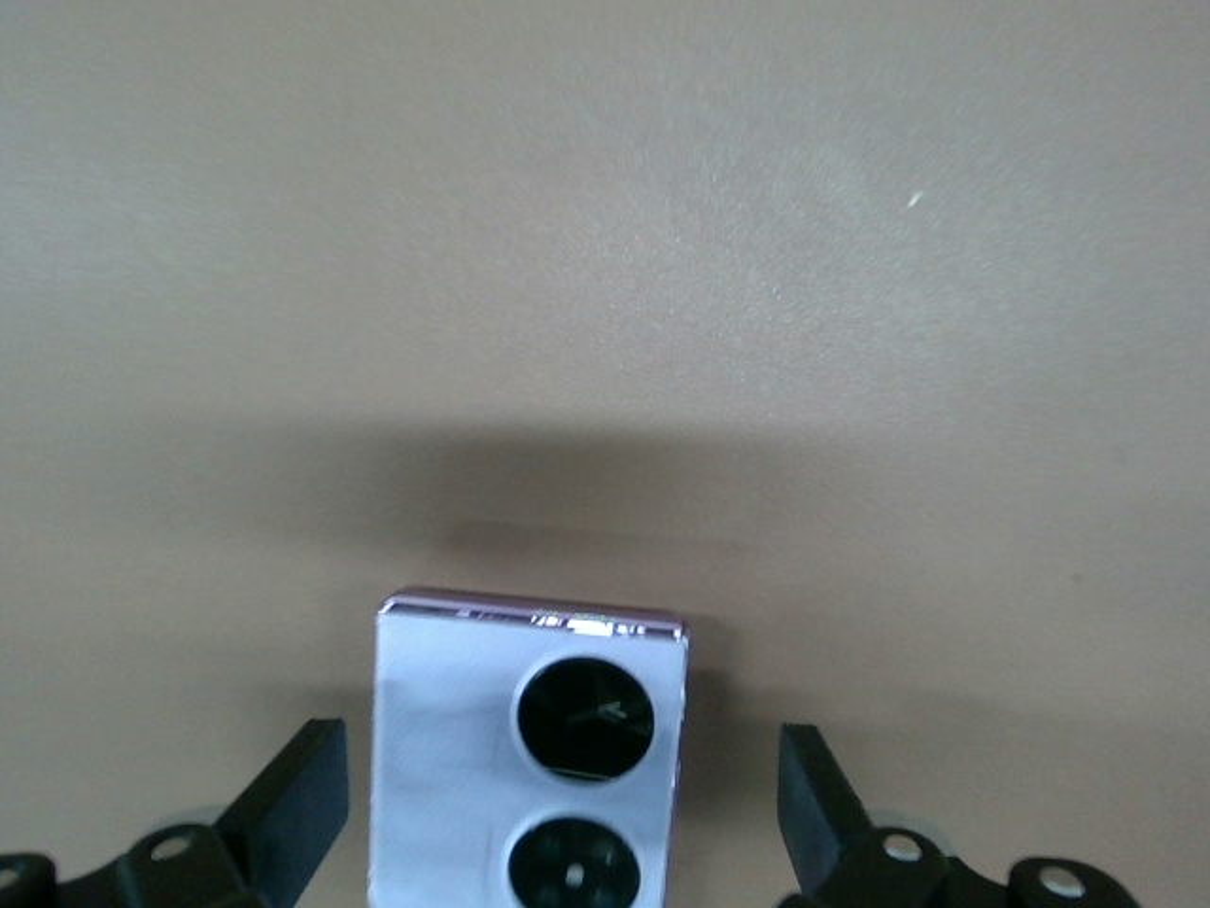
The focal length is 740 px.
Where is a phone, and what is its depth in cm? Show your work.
Pixel: (526, 714)
Edges: (373, 747), (677, 757)
Size in the image = √((677 − 373)² + (757 − 747)²) = 304 px
True size ≈ 7.3 cm
Depth = focal length × true size / size in the image = 740 × 7.3 / 304 = 17.8 cm
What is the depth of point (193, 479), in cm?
18.3
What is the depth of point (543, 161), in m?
0.169
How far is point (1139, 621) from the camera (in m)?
0.174
